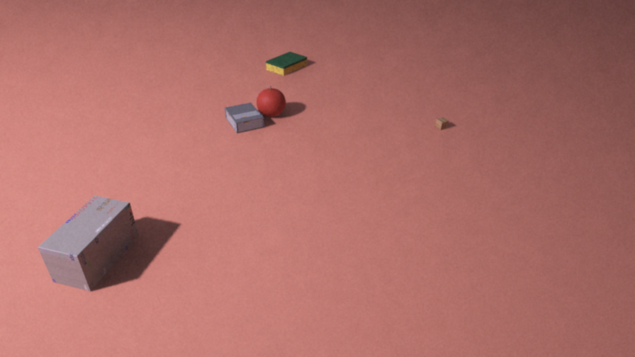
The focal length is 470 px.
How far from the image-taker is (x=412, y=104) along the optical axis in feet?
4.039

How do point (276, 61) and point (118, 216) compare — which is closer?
point (118, 216)

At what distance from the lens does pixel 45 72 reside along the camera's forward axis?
4.418ft

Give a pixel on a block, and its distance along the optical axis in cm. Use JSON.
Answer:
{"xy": [441, 123], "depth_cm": 110.9}

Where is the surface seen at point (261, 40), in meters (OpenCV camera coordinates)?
(-0.193, -0.480, 1.616)

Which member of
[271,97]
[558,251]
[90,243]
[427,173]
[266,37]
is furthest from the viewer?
[266,37]

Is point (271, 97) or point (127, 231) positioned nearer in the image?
point (127, 231)

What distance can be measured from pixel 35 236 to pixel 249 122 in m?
0.492

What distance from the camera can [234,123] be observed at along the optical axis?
108.5 cm

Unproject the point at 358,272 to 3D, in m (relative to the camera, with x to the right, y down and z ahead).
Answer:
(0.066, 0.149, 0.738)

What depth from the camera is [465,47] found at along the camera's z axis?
160.3 cm

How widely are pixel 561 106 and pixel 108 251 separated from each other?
1145mm

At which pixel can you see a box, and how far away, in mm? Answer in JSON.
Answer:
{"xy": [244, 117], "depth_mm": 1089}

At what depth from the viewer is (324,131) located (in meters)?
1.103

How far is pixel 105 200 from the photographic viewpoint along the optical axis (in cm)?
75.3

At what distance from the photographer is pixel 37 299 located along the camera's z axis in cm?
67.9

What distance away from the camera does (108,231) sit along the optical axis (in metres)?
0.710

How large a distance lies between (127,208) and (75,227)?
3.17 inches

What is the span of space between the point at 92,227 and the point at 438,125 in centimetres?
78.5

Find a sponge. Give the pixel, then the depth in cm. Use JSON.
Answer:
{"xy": [286, 63], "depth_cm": 137.3}
